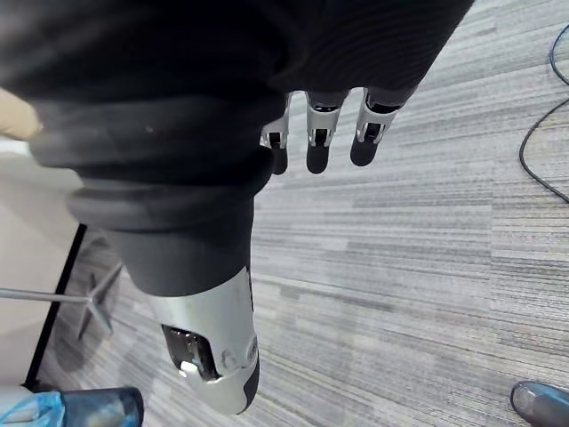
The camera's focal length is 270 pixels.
**Taking depth into account, what's the distance between point (432, 88) and point (419, 243)?**
The real-world distance between point (432, 88) and point (419, 243) is approximately 0.45 metres.

**How do point (458, 341) and point (419, 243) compare, which is closer to the camera?**
Between point (458, 341) and point (419, 243), the one closer to the camera is point (458, 341).

**What depth does the camera see point (371, 340) at?**
The range from the camera to point (371, 340) is 0.63 metres.

**When you look at this picture and think about how far things are from the camera, which would you say is nearer, point (432, 88) or point (380, 314)?**
Between point (432, 88) and point (380, 314), the one closer to the camera is point (380, 314).

**Please determine how far apart point (458, 341) and point (319, 191) are.**
The distance separating point (458, 341) and point (319, 191) is roughly 0.52 metres.

**depth from camera for point (312, 350)**
Looking through the camera, point (312, 350) is about 0.70 metres away.

**Give the depth of point (319, 191) relative to the camera.**
Point (319, 191) lies at roughly 0.86 metres from the camera.

